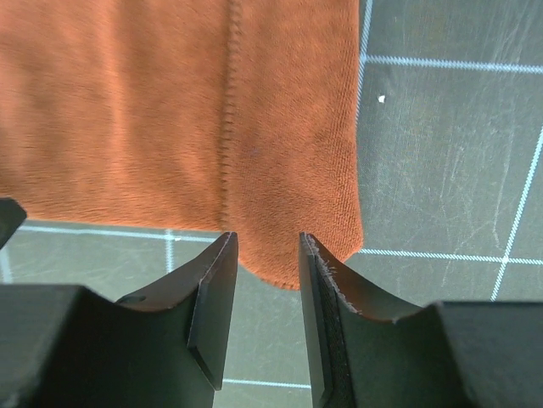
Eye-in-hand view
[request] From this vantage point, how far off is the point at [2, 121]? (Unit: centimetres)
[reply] 18.7cm
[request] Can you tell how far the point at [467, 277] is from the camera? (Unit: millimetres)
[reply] 207mm
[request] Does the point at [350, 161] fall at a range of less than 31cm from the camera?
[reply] Yes
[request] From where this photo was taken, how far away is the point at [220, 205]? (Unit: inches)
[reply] 7.4in
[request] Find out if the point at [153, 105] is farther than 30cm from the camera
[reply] No
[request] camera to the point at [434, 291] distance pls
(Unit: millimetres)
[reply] 210mm
